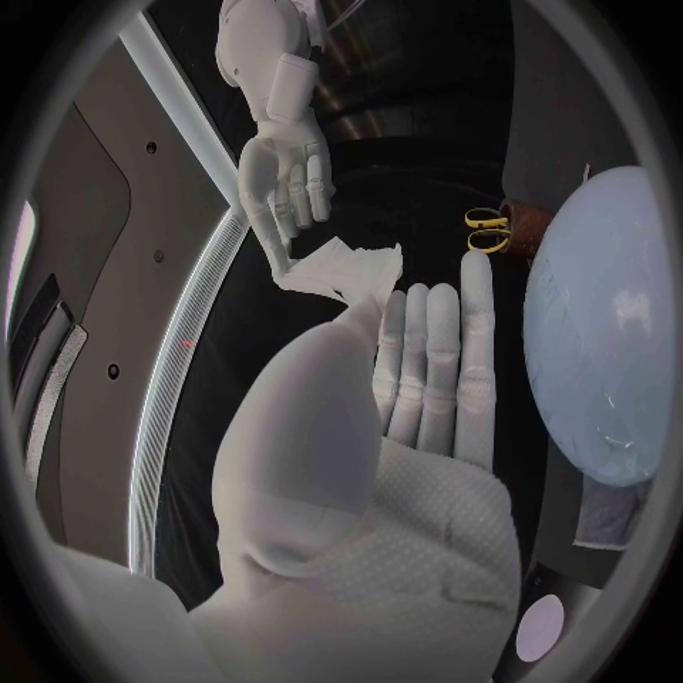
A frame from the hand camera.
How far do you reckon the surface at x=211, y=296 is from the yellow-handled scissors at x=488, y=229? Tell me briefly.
I get 144.2 centimetres.

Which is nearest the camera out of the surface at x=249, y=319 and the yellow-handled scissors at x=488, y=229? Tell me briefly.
I'd say the yellow-handled scissors at x=488, y=229.

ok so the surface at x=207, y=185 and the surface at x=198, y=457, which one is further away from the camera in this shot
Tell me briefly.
The surface at x=207, y=185.

